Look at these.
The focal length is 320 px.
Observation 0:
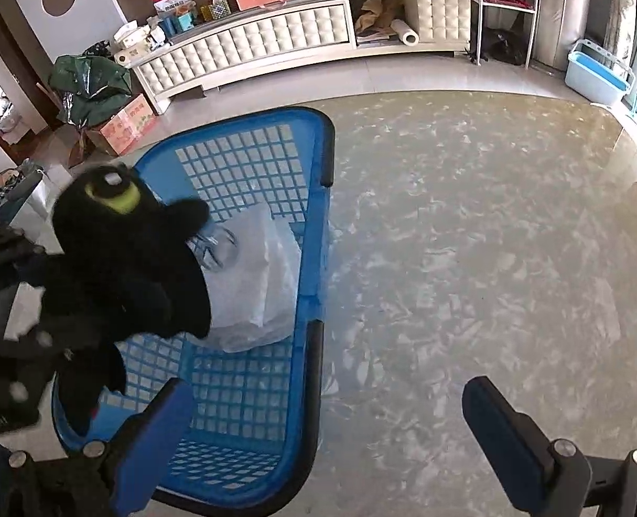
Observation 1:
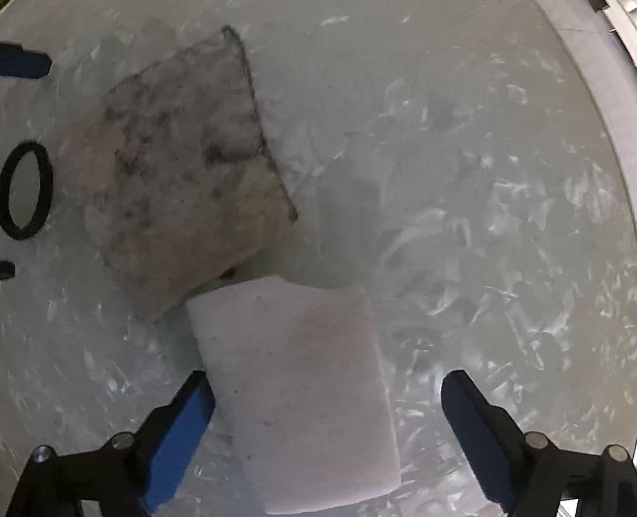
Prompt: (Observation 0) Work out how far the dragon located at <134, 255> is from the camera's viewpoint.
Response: 11.6 centimetres

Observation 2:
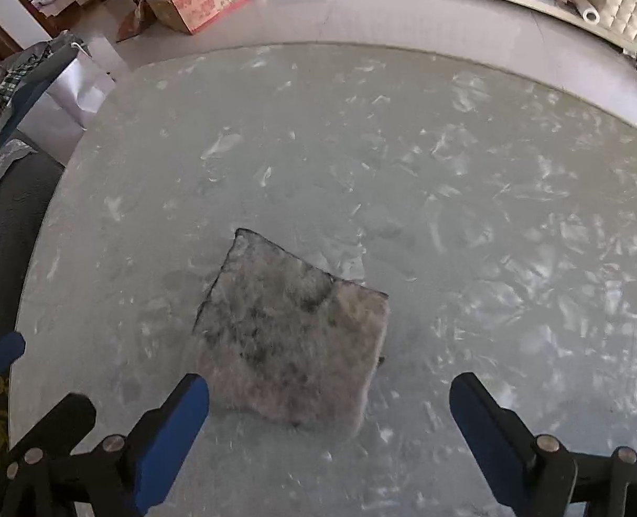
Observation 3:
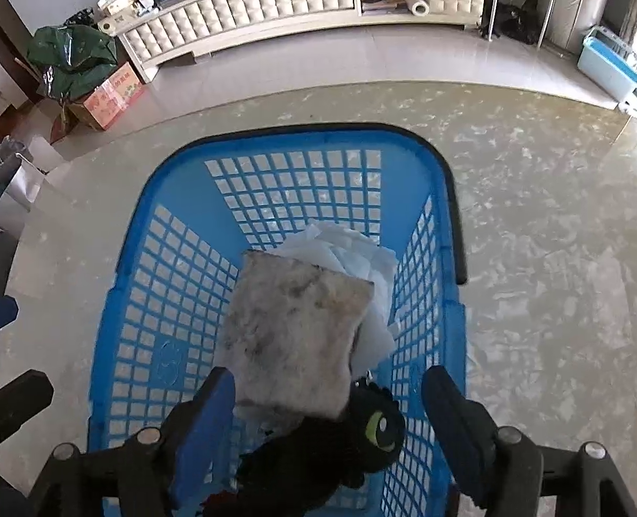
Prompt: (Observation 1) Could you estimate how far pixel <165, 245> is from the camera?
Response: 8.2 centimetres

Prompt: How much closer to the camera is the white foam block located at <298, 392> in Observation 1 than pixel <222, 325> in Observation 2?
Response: 7.1 centimetres

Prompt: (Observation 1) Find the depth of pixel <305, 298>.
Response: 8.4 centimetres

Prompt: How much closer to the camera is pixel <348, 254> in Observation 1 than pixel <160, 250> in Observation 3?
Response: 7.3 centimetres

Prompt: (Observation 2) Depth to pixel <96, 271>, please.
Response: 18.7 centimetres

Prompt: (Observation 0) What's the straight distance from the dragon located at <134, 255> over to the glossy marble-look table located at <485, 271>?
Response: 27.7 centimetres

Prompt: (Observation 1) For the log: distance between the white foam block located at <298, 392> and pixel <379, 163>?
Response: 6.7 centimetres

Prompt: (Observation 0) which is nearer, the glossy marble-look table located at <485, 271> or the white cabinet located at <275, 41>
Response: The glossy marble-look table

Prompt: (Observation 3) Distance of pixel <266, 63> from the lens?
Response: 119.8 centimetres

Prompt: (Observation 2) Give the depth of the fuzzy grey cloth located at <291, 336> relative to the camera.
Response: 14.5 centimetres

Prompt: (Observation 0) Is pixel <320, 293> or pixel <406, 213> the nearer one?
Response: Pixel <320, 293>

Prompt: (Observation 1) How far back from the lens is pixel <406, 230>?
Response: 8.8 centimetres

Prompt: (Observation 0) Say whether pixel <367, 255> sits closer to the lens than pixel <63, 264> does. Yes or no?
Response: No

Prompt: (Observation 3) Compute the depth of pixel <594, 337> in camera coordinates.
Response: 17.7 centimetres

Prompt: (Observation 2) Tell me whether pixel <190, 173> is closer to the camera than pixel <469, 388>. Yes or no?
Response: No

